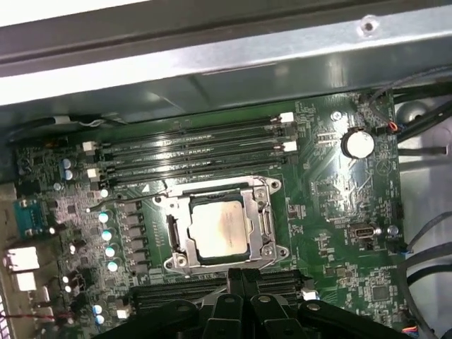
which way does the coin battery at <358, 143> need to move to get to the cpu at <219, 227>? left or right?
left
Is the coin battery at <358, 143> over 5 cm across? Reply YES or NO.
NO
